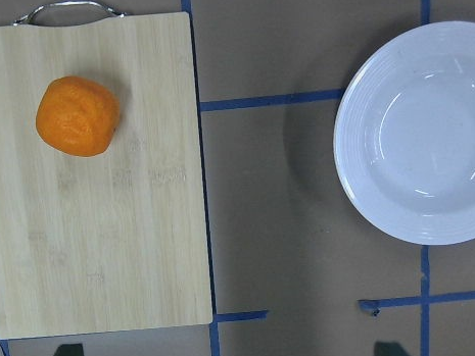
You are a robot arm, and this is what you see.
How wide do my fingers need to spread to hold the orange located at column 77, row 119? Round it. 0.07 m
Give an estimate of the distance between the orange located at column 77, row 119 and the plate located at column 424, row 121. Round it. 0.35 m
